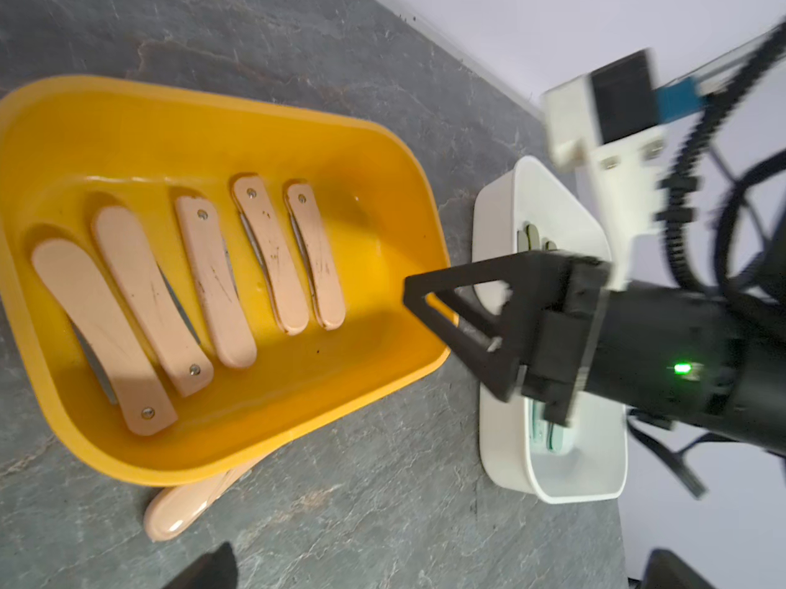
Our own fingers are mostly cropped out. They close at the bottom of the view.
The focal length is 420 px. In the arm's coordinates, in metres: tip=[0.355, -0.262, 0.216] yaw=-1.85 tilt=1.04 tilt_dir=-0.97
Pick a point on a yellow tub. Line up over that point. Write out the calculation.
Yellow tub: at (79, 139)
Going straight down, the gripper lands at: (165, 510)
Gap right in the picture ≈ -0.065 m
Gap up in the picture ≈ 0.158 m
Picture right, in the arm's axes = (cos(yaw), sin(yaw)) = (cos(-1.85), sin(-1.85)) = (-0.276, -0.961)
Picture up, in the arm's axes = (-sin(yaw), cos(yaw)) = (0.961, -0.276)
Move = gap right * picture right + gap up * picture up = -0.065 * (-0.276, -0.961) + 0.158 * (0.961, -0.276) = (0.170, 0.019) m
New position = tip + move = (0.355, -0.262) + (0.170, 0.019) = (0.525, -0.243) m
Length of the move = sqrt(0.170^2 + 0.019^2) = 0.171 m
Already lined up (within 0.02 m)? 0.171 >= 0.02, so no
